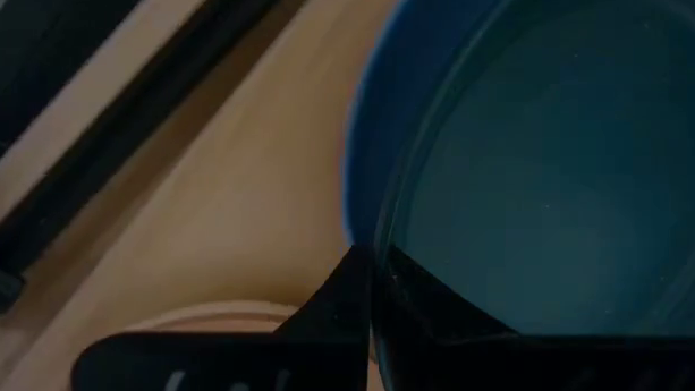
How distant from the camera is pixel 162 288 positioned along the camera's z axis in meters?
0.193

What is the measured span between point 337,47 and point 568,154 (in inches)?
4.27

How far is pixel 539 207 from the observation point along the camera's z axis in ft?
0.425

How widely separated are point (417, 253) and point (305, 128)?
9.1 centimetres

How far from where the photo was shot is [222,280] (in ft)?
0.642

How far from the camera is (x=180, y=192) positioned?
0.180m

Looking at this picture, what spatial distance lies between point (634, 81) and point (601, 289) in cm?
8.0

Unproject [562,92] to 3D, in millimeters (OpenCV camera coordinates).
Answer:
(71, -34, 121)

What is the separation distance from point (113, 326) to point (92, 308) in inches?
0.58

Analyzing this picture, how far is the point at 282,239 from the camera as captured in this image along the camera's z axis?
0.197 m

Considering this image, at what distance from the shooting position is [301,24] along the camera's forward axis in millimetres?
166

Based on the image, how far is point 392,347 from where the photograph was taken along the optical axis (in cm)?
8.4

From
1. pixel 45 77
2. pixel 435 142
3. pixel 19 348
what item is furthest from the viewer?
pixel 19 348

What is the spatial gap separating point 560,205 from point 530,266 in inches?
0.97

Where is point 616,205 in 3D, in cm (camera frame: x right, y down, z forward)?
(10.2, 0.4, 13.9)

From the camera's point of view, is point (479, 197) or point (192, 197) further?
point (192, 197)

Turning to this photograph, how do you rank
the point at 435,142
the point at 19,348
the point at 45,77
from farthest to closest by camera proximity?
the point at 19,348 > the point at 45,77 > the point at 435,142

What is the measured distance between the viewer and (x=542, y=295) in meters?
0.138

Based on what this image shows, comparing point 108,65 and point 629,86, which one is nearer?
point 629,86

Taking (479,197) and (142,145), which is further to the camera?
(142,145)

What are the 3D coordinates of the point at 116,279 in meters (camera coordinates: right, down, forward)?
(-0.121, 0.044, 0.189)

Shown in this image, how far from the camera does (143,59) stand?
6.32 inches

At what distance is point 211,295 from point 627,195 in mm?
197
